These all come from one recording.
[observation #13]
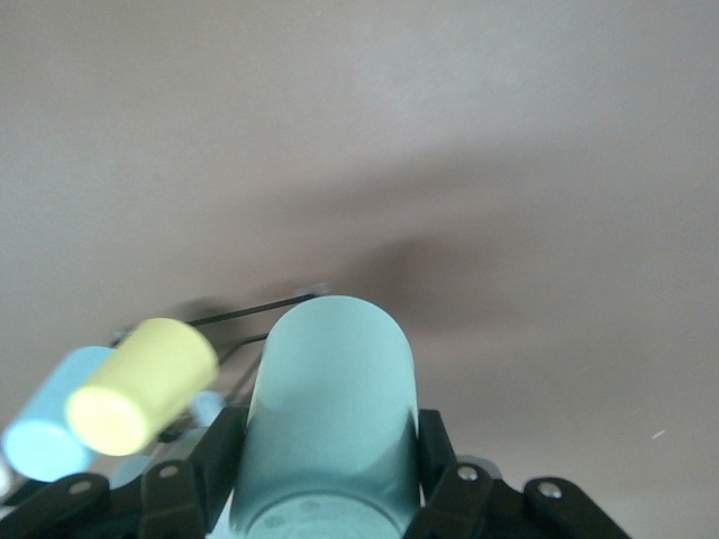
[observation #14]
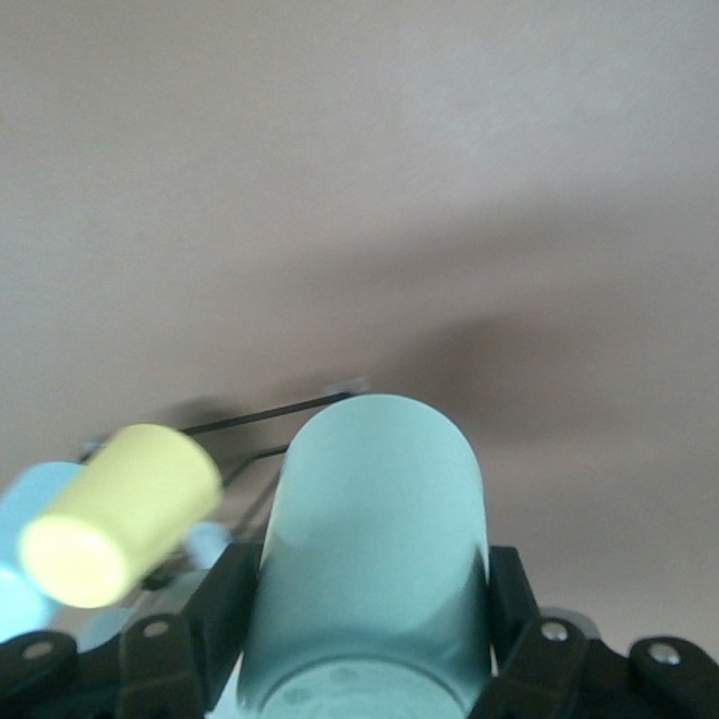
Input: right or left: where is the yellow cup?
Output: Left.
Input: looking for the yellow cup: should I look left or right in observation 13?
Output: Left.
